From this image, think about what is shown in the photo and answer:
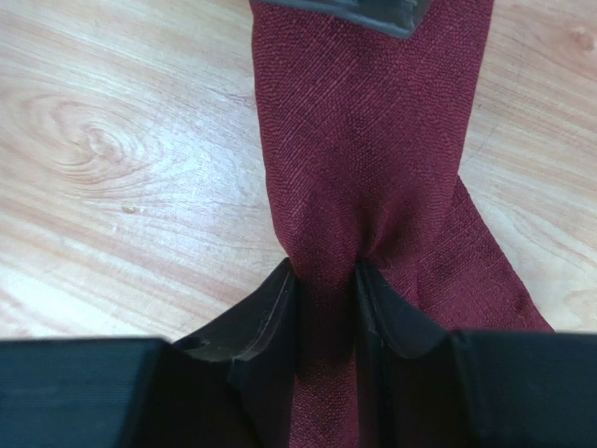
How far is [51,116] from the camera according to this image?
0.156 meters

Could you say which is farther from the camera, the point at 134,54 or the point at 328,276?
the point at 134,54

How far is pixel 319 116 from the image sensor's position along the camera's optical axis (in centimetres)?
11.6

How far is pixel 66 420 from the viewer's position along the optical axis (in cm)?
3.2

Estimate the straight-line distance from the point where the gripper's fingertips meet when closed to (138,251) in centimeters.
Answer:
7.5

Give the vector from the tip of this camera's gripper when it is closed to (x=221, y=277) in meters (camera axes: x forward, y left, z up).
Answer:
(0.015, 0.040, -0.005)

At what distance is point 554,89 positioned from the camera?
134 millimetres

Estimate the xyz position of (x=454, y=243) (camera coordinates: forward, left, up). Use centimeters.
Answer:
(14.7, -5.9, -0.7)

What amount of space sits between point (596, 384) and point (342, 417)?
11.6 cm

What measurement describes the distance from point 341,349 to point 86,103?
0.129 metres

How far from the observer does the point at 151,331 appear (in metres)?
0.173

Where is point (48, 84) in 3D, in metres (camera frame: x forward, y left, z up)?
(0.154, 0.092, 0.052)

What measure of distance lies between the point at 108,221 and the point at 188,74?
6.6 cm

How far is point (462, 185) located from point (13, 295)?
188 millimetres

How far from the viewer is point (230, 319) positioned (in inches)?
3.62

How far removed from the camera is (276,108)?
0.118 meters

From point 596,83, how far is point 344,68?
94 millimetres

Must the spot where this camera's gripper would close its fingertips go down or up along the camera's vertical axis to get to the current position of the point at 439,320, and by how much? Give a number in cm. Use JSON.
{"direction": "down", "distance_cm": 2.1}

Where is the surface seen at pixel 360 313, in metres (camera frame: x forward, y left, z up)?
(0.104, -0.016, -0.023)

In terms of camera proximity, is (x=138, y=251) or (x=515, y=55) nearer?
(x=515, y=55)

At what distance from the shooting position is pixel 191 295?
167 millimetres

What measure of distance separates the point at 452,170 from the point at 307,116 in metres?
0.048

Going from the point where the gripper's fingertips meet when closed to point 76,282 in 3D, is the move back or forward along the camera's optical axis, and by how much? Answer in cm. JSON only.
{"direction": "forward", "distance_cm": 2.2}

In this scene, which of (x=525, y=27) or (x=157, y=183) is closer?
(x=525, y=27)

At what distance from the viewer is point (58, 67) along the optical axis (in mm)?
152
